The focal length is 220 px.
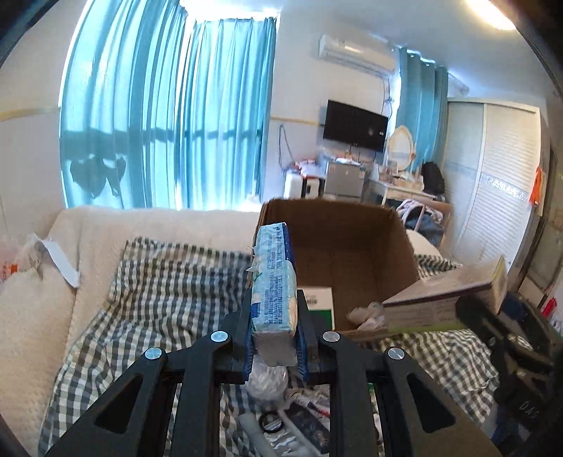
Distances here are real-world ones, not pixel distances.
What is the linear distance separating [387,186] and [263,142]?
4.246ft

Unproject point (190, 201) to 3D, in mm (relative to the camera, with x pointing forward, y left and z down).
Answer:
(2268, 909, -443)

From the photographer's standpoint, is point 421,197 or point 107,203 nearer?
point 107,203

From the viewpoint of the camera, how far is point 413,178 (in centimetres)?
203.2

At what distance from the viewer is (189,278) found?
15.94 inches

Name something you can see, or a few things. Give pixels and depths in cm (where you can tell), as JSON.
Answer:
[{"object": "cream blanket", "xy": [35, 309]}, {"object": "open cardboard box", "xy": [352, 243], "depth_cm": 46.1}, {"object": "pale blue tissue pack", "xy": [273, 281], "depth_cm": 9.7}, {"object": "black ring", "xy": [270, 420]}]

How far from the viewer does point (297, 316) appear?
0.303 ft

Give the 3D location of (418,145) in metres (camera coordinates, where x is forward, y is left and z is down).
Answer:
(1.991, -1.765, -1.157)

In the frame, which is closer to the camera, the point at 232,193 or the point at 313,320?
the point at 313,320

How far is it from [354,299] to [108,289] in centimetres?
49.5

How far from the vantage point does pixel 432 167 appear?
2005mm

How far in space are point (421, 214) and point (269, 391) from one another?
1.770 meters

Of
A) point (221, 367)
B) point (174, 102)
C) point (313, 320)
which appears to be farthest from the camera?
point (174, 102)

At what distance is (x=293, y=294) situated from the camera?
0.094 meters

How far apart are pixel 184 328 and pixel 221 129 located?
2.141m

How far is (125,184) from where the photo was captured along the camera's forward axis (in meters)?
1.052

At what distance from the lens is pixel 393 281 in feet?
1.190

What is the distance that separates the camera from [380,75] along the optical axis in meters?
1.649
